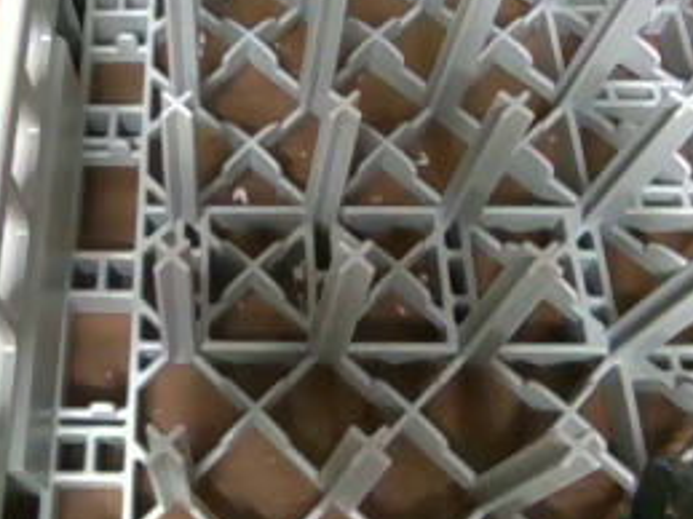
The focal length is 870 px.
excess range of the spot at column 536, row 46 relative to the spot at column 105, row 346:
0.069 m
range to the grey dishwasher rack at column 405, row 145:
0.360 m
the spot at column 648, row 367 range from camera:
0.330 m
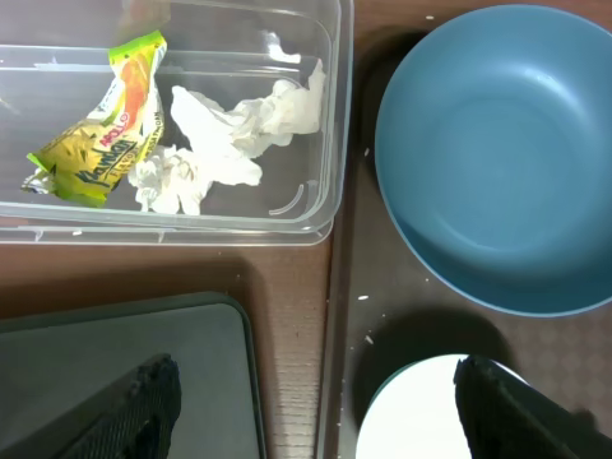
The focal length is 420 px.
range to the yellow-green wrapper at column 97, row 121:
0.266 m
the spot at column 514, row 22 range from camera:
0.274 m
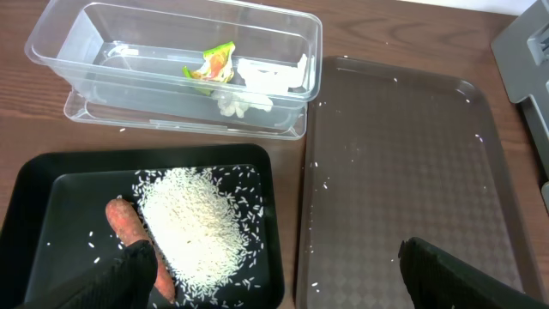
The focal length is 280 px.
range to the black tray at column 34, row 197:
0.307 m
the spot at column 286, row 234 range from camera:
0.340 m
